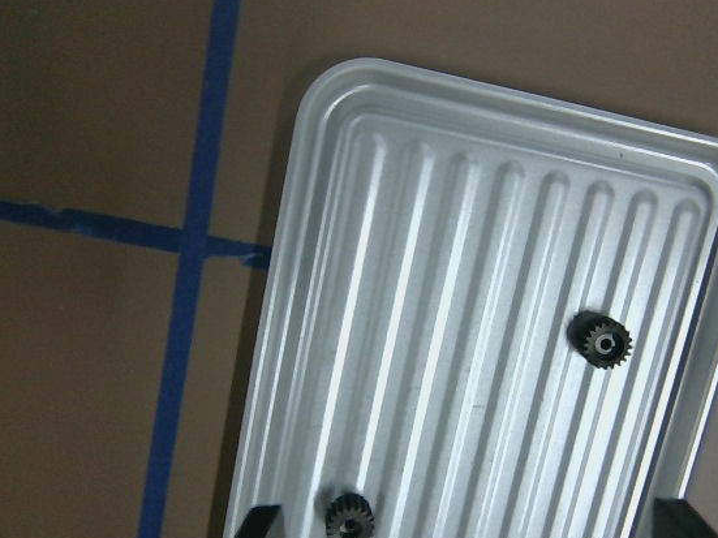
Question: Suppose another picture is butted against this photo's right edge. Is the small black toothed bearing gear at 601,339 nearer that shared border than the opposite edge?
Answer: Yes.

Question: If your gaze crosses the photo side to side and lands on the small dark bearing gear at 348,519 earlier than the small black toothed bearing gear at 601,339, which edge is it heading toward, left or right?
Answer: Right.

